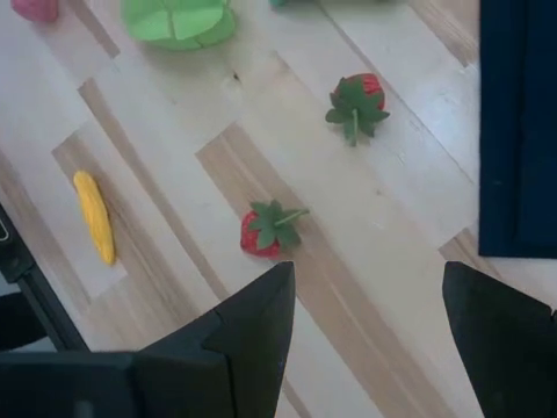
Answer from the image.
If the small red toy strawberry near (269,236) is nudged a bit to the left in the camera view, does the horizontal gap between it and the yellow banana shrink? yes
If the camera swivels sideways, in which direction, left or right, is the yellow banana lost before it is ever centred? right
